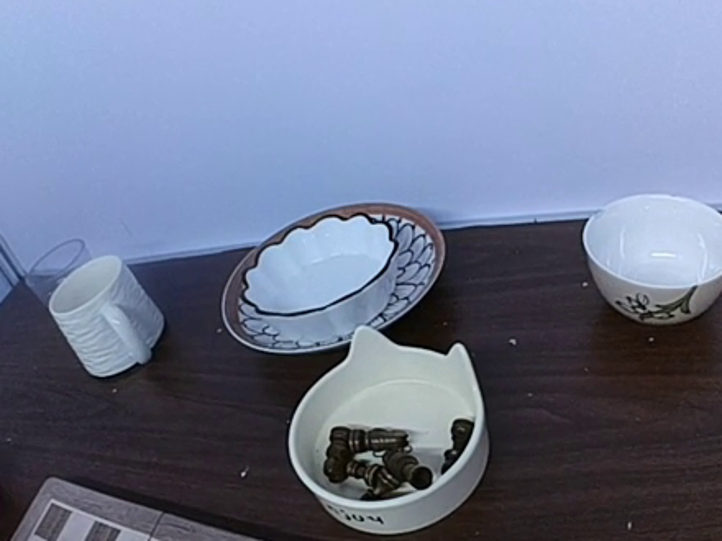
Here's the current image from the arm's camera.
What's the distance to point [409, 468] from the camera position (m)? Its depth is about 0.302 metres.
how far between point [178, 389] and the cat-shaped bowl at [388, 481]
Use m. Somewhere around 0.248 metres.
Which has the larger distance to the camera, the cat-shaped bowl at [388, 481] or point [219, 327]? That's point [219, 327].
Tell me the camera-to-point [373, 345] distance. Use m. Roughly 0.385 metres.
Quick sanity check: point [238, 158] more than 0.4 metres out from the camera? yes
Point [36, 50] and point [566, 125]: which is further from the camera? That's point [36, 50].
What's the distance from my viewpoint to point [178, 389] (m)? 0.483 metres, roughly.
